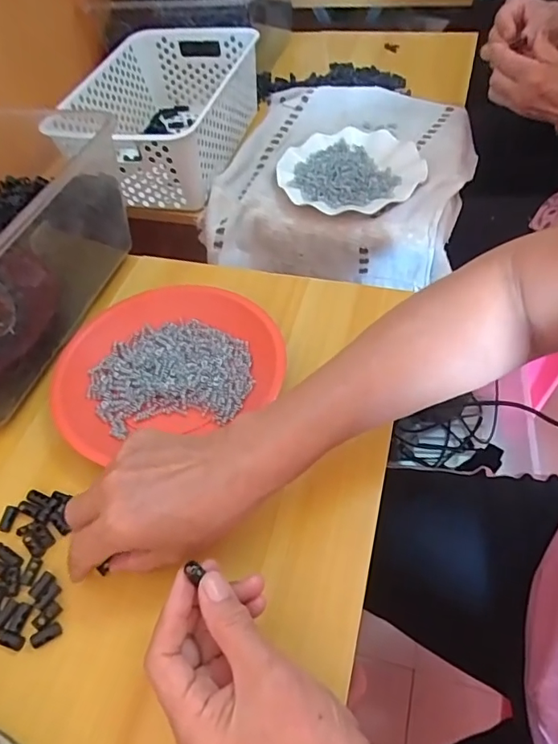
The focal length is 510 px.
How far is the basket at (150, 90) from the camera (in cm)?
73.7
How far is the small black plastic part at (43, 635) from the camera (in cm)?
33.9
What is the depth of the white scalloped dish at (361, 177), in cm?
66.9
